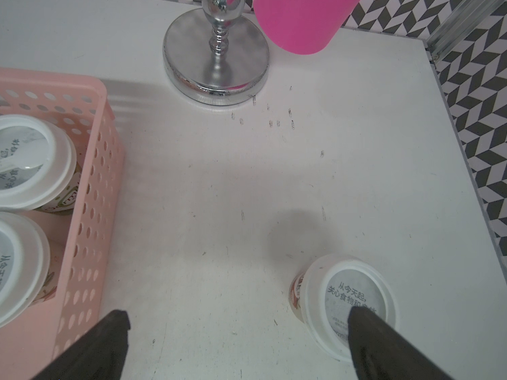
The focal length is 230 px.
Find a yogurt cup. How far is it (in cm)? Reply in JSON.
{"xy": [42, 189], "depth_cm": 16.7}
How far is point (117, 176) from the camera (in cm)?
23.4
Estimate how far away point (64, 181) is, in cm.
17.7
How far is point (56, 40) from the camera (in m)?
0.31
